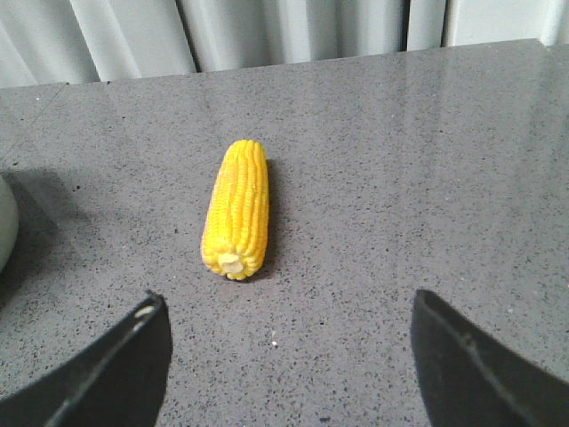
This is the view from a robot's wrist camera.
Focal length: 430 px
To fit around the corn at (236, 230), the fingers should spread 4.9 centimeters.
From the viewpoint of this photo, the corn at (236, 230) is 33.4 centimeters away.
